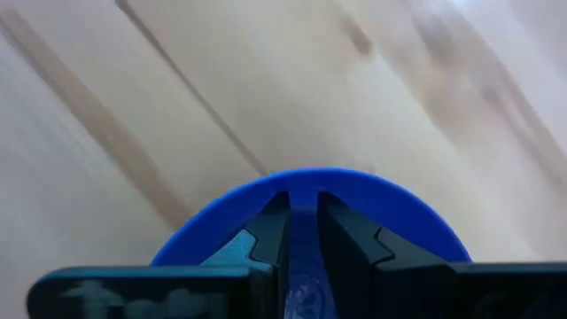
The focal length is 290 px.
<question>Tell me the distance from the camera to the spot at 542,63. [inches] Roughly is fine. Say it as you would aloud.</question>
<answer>Seven inches.</answer>
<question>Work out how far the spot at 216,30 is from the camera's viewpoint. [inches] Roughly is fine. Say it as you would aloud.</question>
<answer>Five inches.</answer>
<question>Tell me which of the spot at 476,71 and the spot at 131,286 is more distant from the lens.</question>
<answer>The spot at 476,71.</answer>
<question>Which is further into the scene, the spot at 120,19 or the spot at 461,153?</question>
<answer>The spot at 461,153.</answer>
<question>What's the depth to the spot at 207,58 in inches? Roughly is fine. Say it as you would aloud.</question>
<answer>Five inches.</answer>
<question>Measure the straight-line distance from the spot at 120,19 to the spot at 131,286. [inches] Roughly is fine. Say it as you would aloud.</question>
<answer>Five inches.</answer>
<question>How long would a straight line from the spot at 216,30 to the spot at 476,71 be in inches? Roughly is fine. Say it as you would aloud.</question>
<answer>Six inches.</answer>
